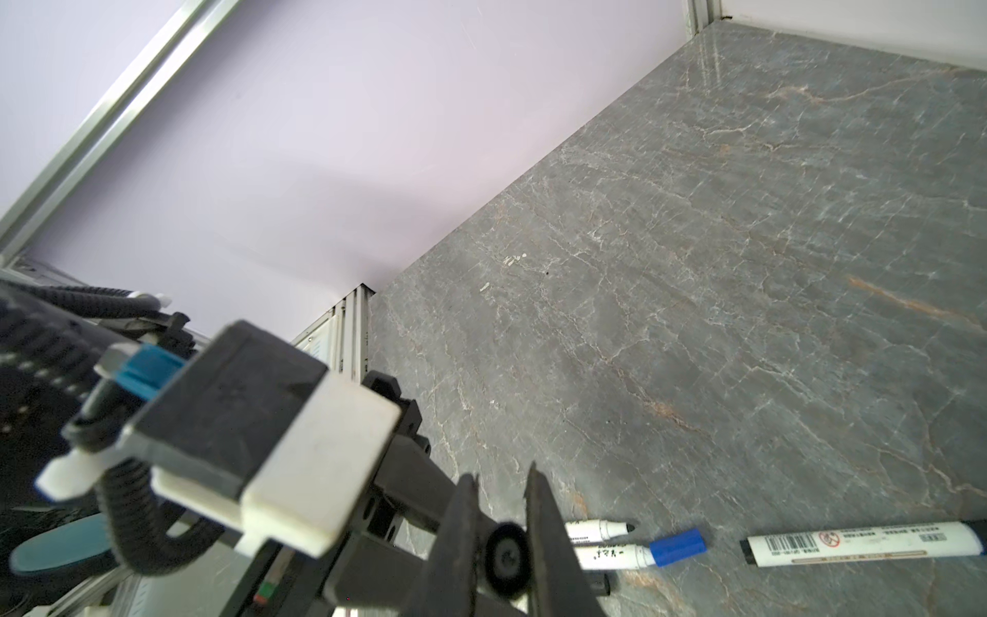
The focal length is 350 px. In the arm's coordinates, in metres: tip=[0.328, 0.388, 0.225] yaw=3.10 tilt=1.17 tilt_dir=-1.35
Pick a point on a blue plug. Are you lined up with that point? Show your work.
Blue plug: at (152, 368)
Spot straight below the gripper: (656, 537)
Offset right in the picture ≈ -0.054 m
Offset up in the picture ≈ 0.021 m
Picture right, in the arm's axes = (cos(yaw), sin(yaw)) = (cos(3.10), sin(3.10)) = (-0.999, 0.042)
Picture up, in the arm's axes = (-sin(yaw), cos(yaw)) = (-0.042, -0.999)
Move = offset right × picture right + offset up × picture up = -0.054 × (-0.999, 0.042) + 0.021 × (-0.042, -0.999) = (0.053, -0.023) m
Goal = tip + move = (0.328, 0.388) + (0.053, -0.023) = (0.381, 0.365) m
Length of the move = √(0.053² + (-0.023)²) = 0.058 m
Lined up (within 0.02 m)? 0.058 ≥ 0.02, so no
